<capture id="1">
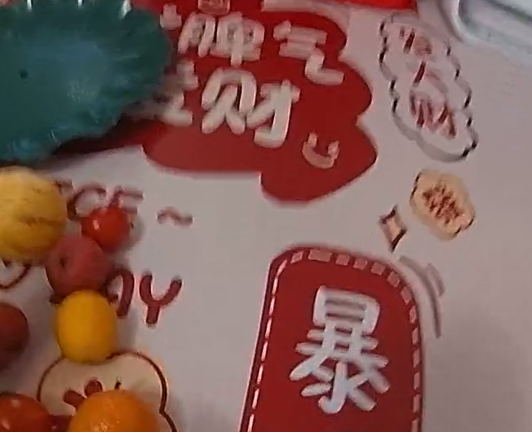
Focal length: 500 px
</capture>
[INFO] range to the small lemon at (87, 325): 0.220 metres
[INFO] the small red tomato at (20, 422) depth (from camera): 0.189 metres
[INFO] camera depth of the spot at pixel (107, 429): 0.183 metres
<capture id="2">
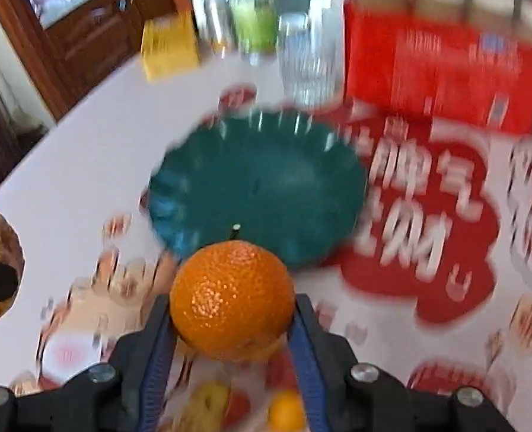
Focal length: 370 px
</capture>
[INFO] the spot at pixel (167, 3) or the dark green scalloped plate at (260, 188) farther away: The spot at pixel (167, 3)
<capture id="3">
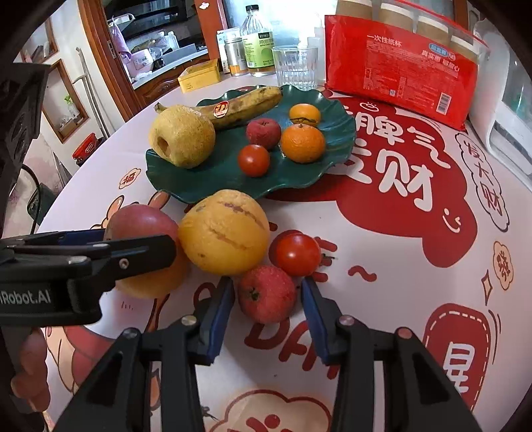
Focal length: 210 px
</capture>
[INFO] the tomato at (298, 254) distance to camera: 0.115 metres
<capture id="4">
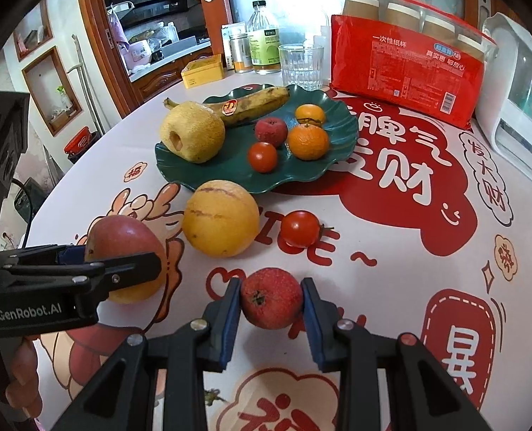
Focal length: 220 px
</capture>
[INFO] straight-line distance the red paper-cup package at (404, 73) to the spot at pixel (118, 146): 0.511 metres
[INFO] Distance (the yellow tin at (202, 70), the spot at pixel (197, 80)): 0.029 metres
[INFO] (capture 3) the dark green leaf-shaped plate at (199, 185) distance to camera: 0.176 metres
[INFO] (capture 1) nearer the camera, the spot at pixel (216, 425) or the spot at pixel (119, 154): The spot at pixel (216, 425)
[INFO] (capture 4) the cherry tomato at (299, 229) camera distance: 0.147 metres
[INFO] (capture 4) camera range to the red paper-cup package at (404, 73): 0.237 metres
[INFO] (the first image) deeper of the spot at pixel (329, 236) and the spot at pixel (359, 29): The spot at pixel (359, 29)
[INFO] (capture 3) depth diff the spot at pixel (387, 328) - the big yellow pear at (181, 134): -0.051 metres
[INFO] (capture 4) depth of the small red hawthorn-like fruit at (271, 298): 0.099 metres
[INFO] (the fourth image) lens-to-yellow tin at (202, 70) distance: 0.423 metres
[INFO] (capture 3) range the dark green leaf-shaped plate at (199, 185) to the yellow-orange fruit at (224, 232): 0.097 metres
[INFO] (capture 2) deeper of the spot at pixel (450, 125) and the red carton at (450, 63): The spot at pixel (450, 125)
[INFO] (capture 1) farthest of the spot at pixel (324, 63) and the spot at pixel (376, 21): The spot at pixel (376, 21)
